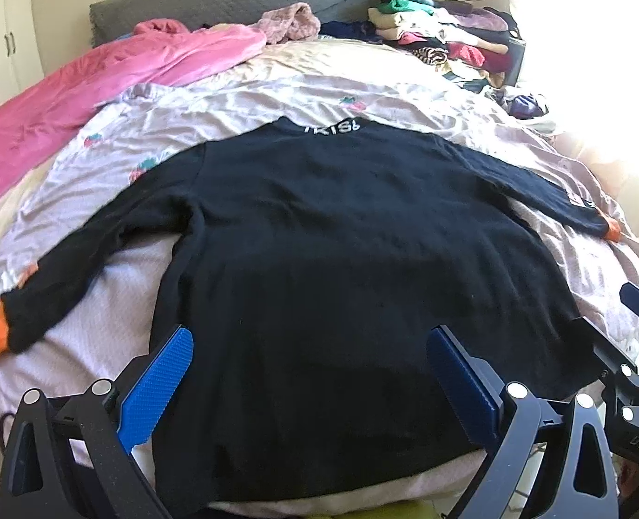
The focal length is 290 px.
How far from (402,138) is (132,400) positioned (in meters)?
0.459

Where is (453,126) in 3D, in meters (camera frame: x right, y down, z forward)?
(0.266, -0.258, 0.476)

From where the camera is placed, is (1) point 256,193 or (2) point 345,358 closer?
(2) point 345,358

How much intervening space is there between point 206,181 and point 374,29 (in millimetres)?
1928

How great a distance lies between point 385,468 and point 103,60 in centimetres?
130.6

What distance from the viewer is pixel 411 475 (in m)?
0.163

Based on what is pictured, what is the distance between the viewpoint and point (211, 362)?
0.599 feet

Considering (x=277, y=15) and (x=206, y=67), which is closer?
(x=206, y=67)

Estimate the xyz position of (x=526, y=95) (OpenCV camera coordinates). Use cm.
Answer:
(122.2, -93.0, 113.1)

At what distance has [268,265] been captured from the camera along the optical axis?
0.232m

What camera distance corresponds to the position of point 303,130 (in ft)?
1.320

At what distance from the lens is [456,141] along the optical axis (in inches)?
17.40

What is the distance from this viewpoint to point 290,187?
0.318 metres

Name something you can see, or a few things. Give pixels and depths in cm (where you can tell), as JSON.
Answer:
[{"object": "pink quilt", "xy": [75, 103]}, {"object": "black long-sleeved sweater", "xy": [331, 243], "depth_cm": 25.8}, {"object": "pale lilac sheet", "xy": [401, 99]}]

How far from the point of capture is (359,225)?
278 mm

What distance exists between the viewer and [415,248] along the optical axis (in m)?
0.259

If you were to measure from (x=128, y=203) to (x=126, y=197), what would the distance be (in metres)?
0.020

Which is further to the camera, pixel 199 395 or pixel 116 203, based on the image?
pixel 116 203
